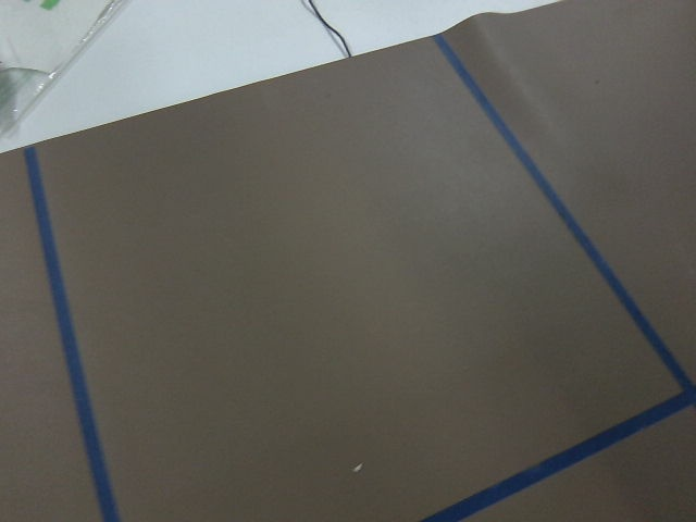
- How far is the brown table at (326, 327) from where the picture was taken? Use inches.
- About 14.8in from the camera.
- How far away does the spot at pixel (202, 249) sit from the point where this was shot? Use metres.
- Approximately 0.401m.
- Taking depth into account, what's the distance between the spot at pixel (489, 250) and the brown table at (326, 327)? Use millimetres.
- Around 146mm, point to point.
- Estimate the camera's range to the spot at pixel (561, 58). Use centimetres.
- Somewhere near 50.8cm.
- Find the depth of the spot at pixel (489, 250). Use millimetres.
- Roughly 409mm from the viewpoint.
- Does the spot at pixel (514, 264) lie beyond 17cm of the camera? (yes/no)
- yes
